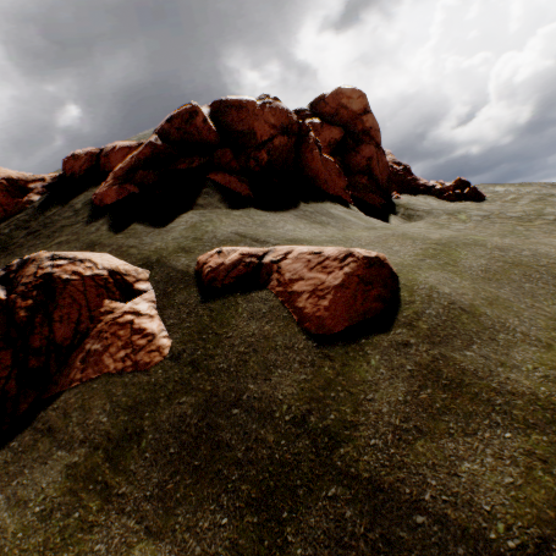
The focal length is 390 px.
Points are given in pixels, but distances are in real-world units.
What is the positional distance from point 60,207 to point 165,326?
38.1 ft

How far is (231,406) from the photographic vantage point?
6887mm

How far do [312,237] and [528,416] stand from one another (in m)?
7.69

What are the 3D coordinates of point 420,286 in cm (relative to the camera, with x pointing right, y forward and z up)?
(310, 846, -18)

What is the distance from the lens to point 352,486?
5335mm

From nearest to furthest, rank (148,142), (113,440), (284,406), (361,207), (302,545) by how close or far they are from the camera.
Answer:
(302,545) → (284,406) → (113,440) → (148,142) → (361,207)

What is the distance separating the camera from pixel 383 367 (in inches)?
268

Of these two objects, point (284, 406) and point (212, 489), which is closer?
point (212, 489)

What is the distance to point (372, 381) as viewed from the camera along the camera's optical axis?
6600mm

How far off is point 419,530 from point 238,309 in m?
5.38

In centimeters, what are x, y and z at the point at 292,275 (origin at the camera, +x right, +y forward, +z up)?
(33, 897, 6)

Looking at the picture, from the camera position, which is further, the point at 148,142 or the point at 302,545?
the point at 148,142

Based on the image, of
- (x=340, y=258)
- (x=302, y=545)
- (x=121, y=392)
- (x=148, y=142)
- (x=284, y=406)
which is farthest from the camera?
(x=148, y=142)

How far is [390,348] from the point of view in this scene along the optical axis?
7110 mm

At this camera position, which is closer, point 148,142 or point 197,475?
point 197,475

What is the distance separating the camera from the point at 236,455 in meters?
6.19

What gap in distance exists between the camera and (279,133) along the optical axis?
1754 cm

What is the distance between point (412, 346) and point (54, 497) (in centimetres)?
656

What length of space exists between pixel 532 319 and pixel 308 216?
8448 millimetres

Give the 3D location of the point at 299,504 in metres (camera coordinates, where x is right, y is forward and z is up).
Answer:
(0.30, 5.38, -3.11)

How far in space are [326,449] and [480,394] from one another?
2629mm

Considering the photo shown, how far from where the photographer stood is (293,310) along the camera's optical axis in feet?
27.2

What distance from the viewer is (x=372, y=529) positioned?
4.92 m
